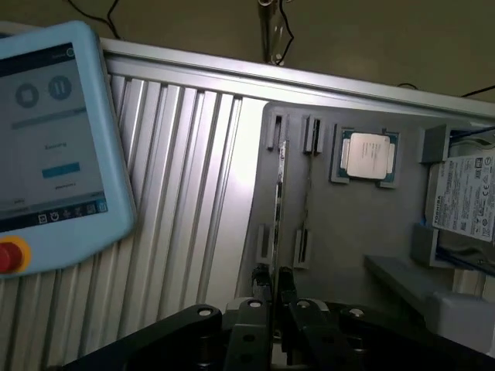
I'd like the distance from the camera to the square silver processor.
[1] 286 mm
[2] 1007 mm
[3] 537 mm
1
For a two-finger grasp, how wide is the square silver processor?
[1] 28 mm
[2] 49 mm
2
